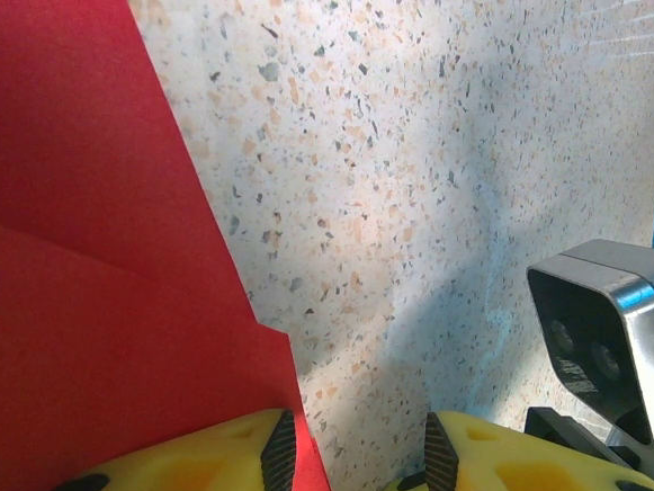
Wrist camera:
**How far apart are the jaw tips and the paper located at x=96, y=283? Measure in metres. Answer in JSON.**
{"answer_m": 0.058}

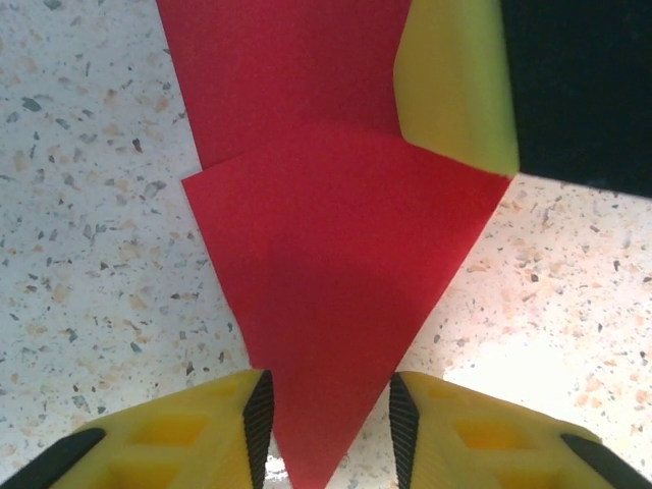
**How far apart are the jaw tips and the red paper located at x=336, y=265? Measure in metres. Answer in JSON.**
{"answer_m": 0.030}

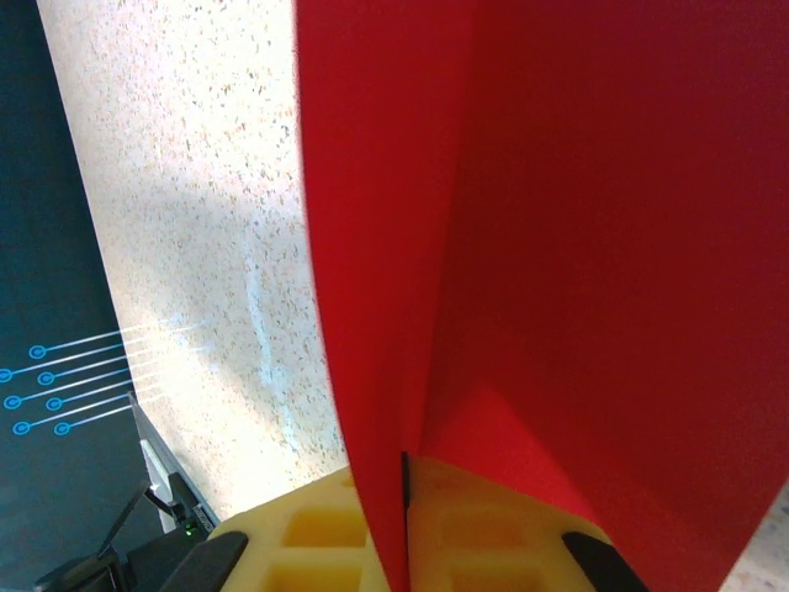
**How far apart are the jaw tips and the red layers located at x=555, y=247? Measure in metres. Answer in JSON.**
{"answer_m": 0.054}

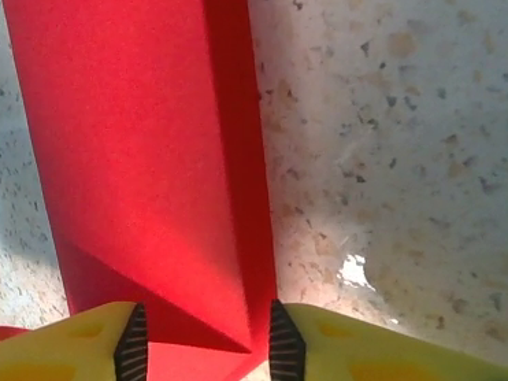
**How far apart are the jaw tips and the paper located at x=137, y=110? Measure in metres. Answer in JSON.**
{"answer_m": 0.050}

